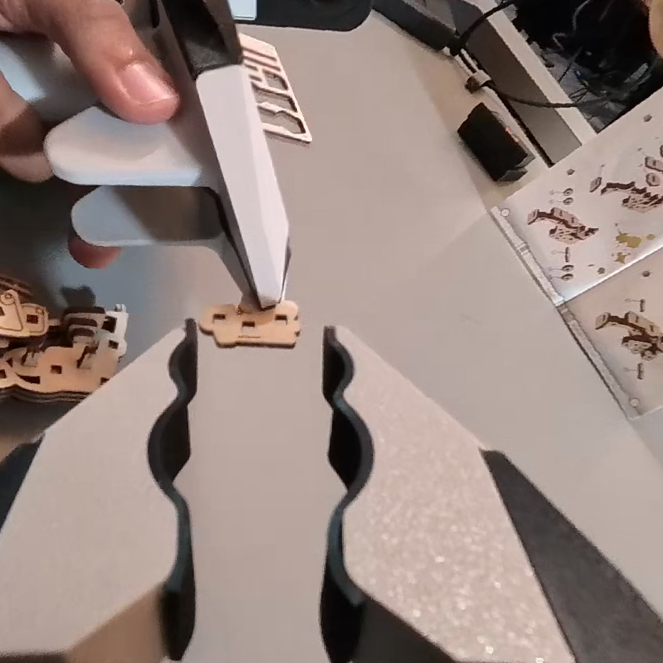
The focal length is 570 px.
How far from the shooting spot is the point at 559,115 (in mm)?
669

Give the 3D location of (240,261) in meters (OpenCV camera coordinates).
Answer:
(-0.027, -0.019, 0.165)

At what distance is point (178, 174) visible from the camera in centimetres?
15.7

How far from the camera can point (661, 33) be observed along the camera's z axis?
0.438 metres

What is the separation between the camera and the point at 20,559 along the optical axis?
0.067m

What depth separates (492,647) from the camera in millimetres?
64

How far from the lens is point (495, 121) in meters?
0.473

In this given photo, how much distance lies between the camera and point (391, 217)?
36.7 cm

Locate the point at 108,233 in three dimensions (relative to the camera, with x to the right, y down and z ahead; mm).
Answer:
(-71, -30, 175)

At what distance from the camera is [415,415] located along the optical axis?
0.101 metres

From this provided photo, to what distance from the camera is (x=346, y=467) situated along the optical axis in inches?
4.28
